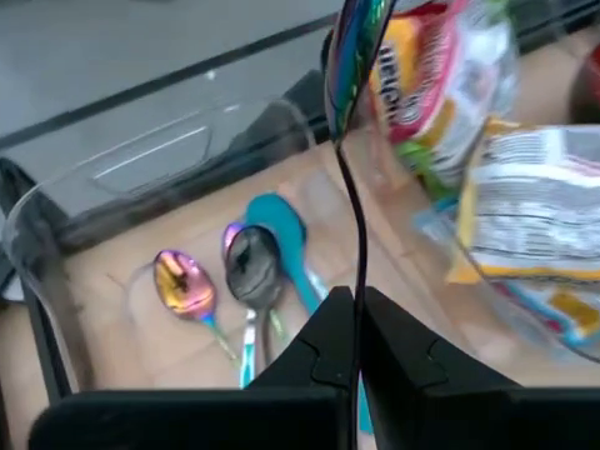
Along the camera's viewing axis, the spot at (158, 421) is 3.6 centimeters out.
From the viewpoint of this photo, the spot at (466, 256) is 25.7 centimeters away.
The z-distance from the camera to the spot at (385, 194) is 32.9 centimeters.
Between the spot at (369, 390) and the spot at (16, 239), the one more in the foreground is the spot at (369, 390).
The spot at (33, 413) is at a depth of 24.5 centimeters.
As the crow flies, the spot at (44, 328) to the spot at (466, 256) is 27.7 centimeters.
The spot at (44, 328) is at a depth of 26.4 centimeters.
